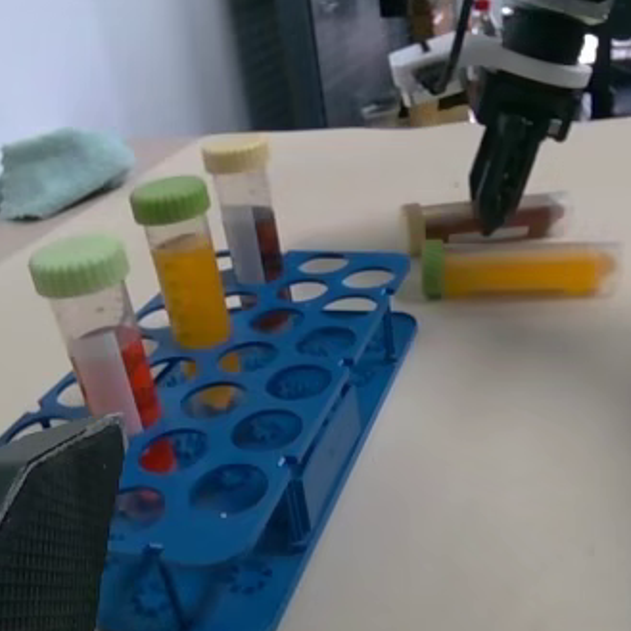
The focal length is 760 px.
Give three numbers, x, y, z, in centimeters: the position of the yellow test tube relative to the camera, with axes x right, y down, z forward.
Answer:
(15.0, -6.3, 43.8)
